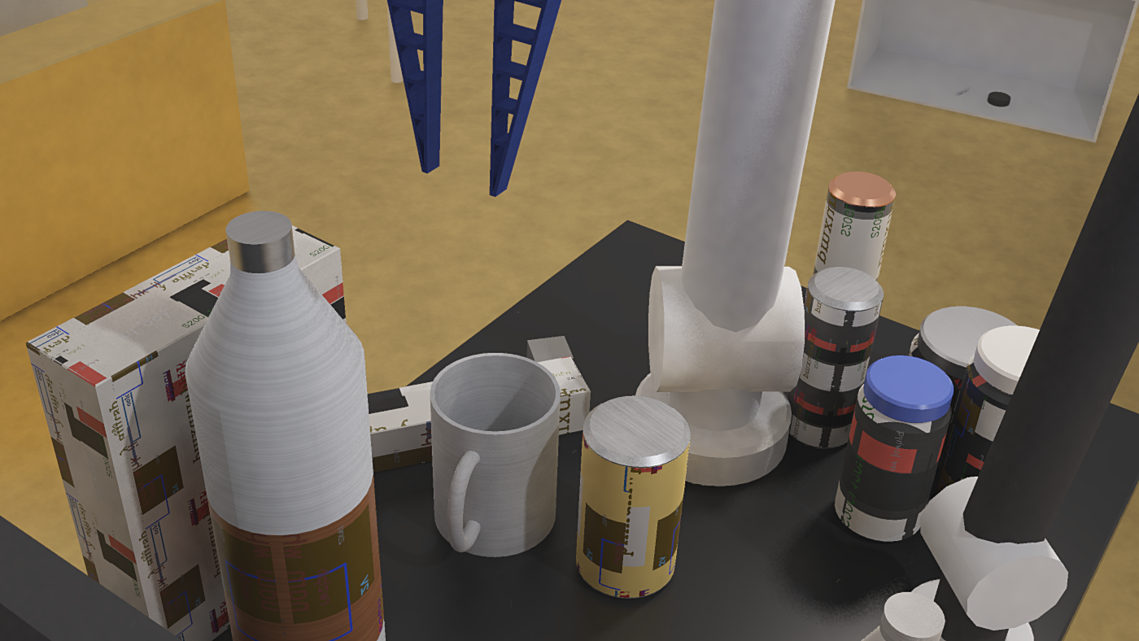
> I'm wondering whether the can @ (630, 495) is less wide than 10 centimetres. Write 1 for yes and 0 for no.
1
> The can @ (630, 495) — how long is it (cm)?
13.3 centimetres, roughly.
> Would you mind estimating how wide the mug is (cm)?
Roughly 8.1 centimetres.
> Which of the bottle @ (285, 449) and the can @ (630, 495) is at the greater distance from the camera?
Probably the can.
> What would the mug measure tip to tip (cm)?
That's around 13.6 centimetres.
